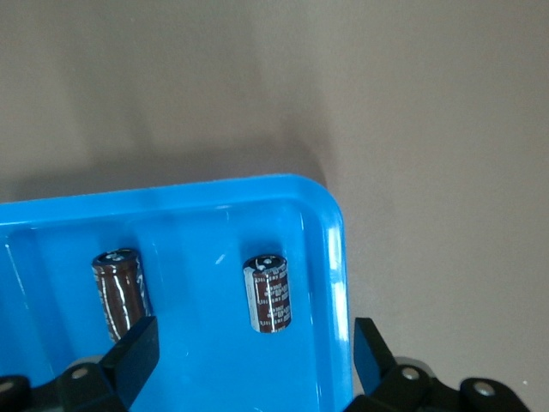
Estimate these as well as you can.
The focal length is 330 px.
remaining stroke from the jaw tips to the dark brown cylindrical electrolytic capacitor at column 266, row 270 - 50 millimetres.
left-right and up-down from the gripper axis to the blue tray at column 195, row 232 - 48 millimetres to the left, then 40 millimetres up.
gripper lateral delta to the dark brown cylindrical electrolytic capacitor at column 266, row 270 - 3 millimetres to the right.
